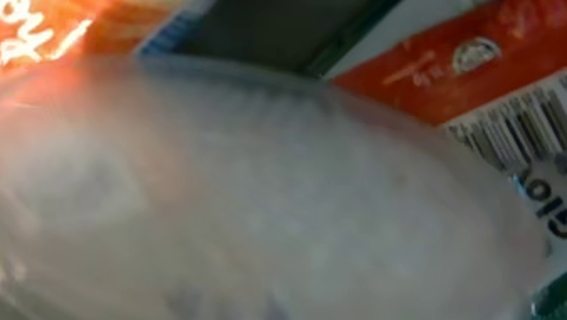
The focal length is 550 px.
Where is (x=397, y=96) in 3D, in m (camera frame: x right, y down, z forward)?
(0.022, -0.012, 0.110)

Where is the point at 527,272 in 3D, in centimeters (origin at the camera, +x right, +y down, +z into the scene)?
(4.7, 2.2, 11.5)

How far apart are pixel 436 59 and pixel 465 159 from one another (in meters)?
0.02

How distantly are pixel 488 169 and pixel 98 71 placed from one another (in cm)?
7.6

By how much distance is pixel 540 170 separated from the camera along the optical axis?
0.11 meters

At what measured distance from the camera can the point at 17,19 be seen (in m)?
0.10

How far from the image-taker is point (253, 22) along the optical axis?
116 mm

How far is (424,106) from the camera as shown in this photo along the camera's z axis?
0.353 ft

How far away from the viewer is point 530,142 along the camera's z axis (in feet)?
0.34

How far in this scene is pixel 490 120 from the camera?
0.338 ft

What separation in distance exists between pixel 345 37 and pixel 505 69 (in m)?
0.03

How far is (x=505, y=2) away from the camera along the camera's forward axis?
102 mm

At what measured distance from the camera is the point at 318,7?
0.376 ft

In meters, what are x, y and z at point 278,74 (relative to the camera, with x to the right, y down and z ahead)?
(-0.001, -0.018, 0.117)

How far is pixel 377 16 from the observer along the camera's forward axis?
0.368 ft
